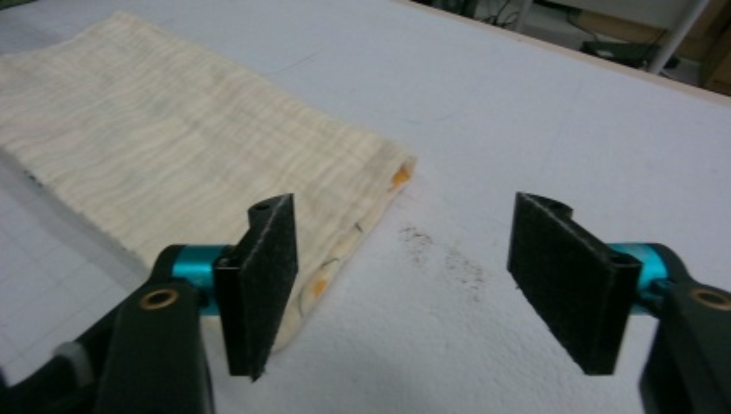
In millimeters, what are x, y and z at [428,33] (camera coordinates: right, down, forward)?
(63, -171, 369)

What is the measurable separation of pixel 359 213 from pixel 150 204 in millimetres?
108

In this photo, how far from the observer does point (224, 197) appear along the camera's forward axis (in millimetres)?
200

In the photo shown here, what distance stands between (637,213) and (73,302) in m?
0.288

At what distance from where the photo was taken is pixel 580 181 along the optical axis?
0.231 m

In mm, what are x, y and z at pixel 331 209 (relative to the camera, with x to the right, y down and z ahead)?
(-17, 2, 190)

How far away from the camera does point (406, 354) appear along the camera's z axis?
150 millimetres

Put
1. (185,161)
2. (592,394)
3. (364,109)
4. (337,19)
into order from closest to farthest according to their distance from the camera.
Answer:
(592,394), (185,161), (364,109), (337,19)

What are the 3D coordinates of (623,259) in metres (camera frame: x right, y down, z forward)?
(0.048, 0.010, 0.069)

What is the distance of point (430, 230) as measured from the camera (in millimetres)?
196

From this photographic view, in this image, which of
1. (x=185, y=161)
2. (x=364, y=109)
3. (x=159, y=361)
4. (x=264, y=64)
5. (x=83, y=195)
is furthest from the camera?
(x=264, y=64)

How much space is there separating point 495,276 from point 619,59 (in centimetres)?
216.2

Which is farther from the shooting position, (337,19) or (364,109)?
(337,19)

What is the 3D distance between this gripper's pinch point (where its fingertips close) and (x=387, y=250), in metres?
0.074

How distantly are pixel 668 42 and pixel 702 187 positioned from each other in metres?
1.689

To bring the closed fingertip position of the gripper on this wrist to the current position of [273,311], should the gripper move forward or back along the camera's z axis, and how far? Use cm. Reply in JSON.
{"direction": "back", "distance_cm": 2.8}

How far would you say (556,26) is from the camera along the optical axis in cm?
208.6

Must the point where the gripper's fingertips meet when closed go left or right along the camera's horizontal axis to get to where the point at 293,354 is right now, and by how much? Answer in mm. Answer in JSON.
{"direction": "left", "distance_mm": 37}

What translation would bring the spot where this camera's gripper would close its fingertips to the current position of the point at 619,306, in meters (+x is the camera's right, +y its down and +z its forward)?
(0.038, 0.012, -0.044)

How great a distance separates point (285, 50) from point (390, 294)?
244 mm

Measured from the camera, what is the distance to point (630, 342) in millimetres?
161

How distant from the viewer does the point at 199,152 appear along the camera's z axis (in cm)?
22.3

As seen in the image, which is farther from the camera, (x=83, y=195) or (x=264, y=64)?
(x=264, y=64)

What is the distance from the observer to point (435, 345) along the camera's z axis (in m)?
0.154

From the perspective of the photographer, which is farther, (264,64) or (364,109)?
(264,64)

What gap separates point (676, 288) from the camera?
0.062m

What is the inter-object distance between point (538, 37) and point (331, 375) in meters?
2.266
